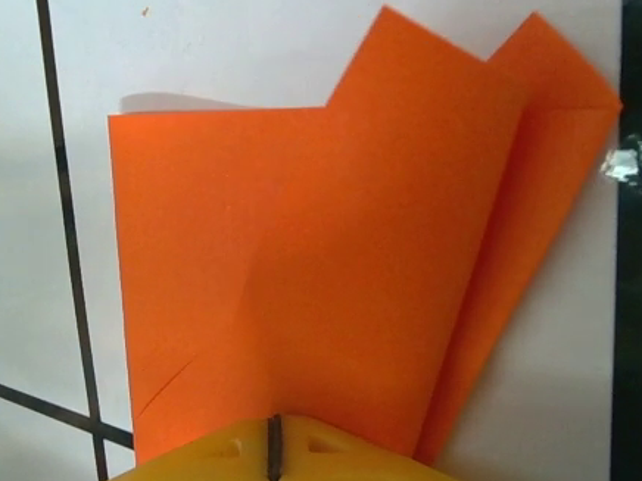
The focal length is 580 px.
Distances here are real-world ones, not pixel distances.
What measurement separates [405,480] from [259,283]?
0.116ft

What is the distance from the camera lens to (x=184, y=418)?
0.105m

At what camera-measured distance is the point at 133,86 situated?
0.099 meters

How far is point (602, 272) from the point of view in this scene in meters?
0.067

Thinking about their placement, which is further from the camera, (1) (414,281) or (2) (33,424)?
(2) (33,424)

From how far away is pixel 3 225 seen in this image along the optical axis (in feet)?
0.426

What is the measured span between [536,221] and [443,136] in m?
0.014

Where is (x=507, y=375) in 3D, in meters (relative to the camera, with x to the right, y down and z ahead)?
(0.023, 0.017, 0.075)

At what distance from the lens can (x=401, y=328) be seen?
7.9 centimetres

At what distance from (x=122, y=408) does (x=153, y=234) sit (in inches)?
1.63

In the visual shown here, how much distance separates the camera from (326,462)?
0.245 feet

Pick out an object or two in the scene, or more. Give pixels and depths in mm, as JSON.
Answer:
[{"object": "sheet", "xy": [337, 259], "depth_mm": 82}]

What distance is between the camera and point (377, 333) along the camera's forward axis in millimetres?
81

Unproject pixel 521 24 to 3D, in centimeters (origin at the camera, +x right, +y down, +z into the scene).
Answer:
(2.2, -2.4, 6.6)

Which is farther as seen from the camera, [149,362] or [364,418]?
[149,362]

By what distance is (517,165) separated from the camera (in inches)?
2.70

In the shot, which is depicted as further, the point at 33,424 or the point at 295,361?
the point at 33,424
